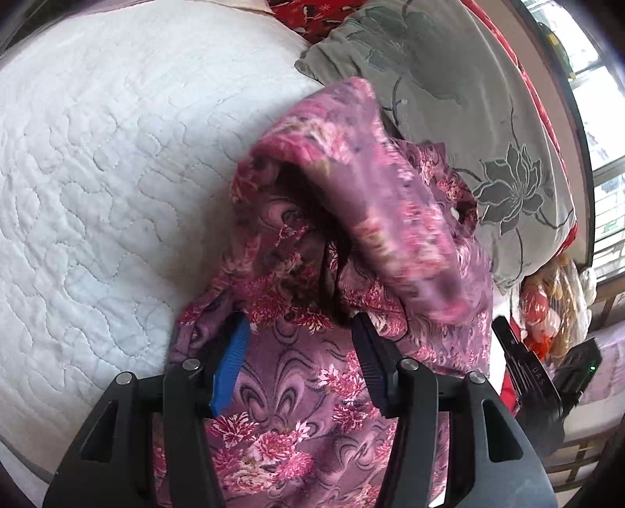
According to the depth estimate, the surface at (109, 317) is 77 mm from the camera.
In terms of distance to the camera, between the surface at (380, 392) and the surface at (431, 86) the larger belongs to the surface at (431, 86).
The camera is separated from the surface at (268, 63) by 161 mm.
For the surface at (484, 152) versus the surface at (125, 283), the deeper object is the surface at (484, 152).
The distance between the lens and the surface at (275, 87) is 156 mm.
